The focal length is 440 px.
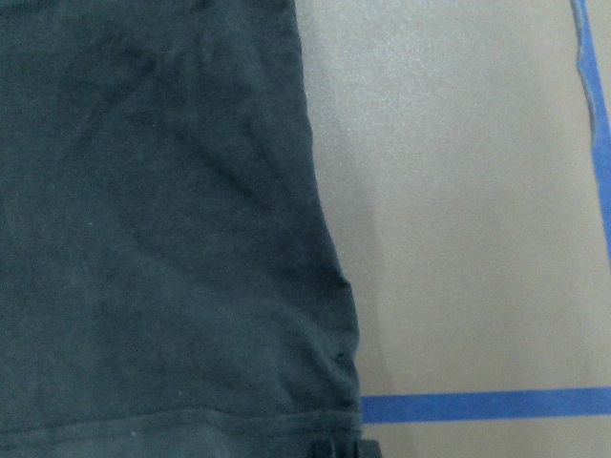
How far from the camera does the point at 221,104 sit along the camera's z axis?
0.186 meters

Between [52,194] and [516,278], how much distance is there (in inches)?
7.57

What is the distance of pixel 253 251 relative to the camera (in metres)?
0.173

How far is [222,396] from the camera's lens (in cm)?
16.2

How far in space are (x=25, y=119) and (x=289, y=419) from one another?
0.166 m

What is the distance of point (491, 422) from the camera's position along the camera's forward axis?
16.6 centimetres

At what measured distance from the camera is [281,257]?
17.1cm

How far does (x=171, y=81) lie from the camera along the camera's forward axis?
0.627 ft

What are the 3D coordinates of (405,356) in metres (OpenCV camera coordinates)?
(0.038, 0.050, 0.171)

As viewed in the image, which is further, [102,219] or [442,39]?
[442,39]

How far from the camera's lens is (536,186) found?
18.5 cm

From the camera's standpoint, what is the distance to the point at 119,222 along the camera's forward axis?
179 mm

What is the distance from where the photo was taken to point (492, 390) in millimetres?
168

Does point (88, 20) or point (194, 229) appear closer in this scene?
point (194, 229)

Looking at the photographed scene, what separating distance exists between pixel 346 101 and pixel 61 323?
148 mm

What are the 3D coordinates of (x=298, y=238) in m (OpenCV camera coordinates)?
(-0.003, 0.004, 0.171)

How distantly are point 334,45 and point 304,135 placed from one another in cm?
5.4

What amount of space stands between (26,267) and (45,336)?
29mm

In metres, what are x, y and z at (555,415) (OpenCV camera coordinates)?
(0.093, 0.071, 0.166)

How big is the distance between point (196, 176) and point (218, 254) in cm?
3.4

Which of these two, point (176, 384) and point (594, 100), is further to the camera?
point (594, 100)
